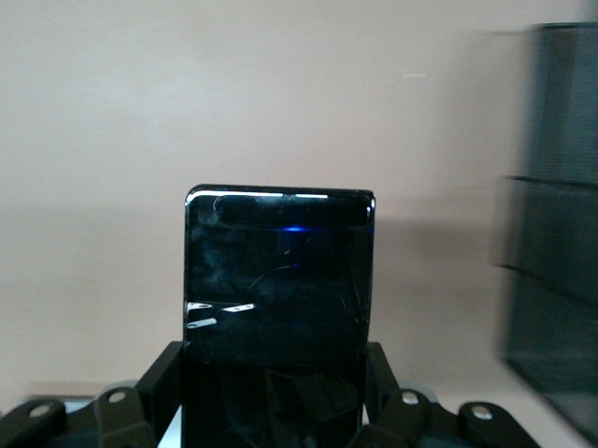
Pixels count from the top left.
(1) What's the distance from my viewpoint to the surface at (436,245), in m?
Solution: 0.356 m
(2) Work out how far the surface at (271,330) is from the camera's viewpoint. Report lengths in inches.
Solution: 5.9 in
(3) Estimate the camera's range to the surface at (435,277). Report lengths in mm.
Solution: 362 mm
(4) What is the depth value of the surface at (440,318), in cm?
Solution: 37.0 cm
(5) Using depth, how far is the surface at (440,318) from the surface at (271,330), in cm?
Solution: 27.5 cm
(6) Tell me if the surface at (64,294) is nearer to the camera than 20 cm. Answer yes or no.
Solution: no
